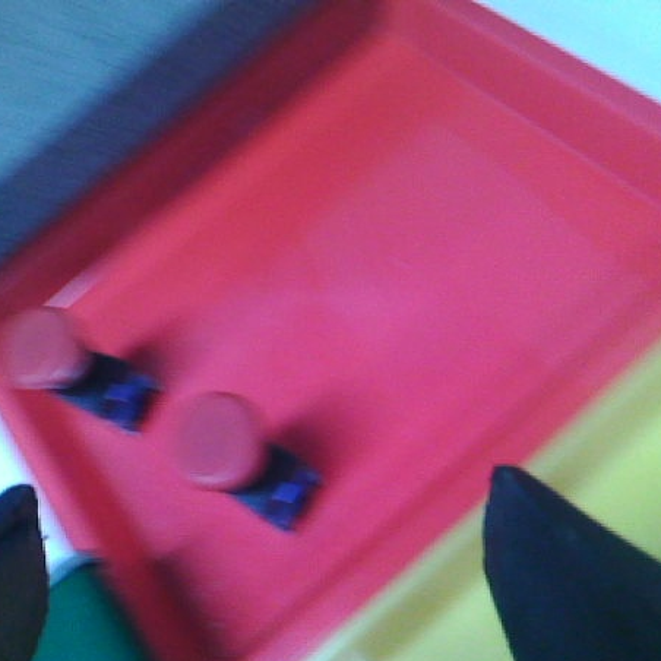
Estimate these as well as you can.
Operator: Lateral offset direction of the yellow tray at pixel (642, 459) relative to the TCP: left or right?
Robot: Right
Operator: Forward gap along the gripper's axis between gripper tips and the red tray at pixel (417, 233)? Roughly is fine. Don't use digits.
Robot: Twenty-six centimetres
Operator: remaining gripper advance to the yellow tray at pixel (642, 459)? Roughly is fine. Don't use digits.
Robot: Sixteen centimetres
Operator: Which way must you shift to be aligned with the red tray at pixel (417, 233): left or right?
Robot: Right
